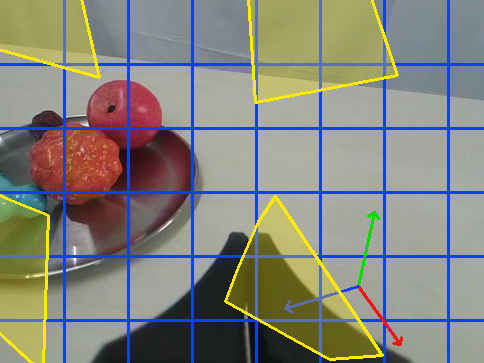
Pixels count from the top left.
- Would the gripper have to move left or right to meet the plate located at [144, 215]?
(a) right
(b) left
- (b) left
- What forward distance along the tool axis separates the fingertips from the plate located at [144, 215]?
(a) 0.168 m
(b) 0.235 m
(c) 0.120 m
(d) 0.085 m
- (b) 0.235 m
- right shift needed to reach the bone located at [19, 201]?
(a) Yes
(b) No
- (b) No
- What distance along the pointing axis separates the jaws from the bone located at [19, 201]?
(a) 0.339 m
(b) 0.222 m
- (b) 0.222 m
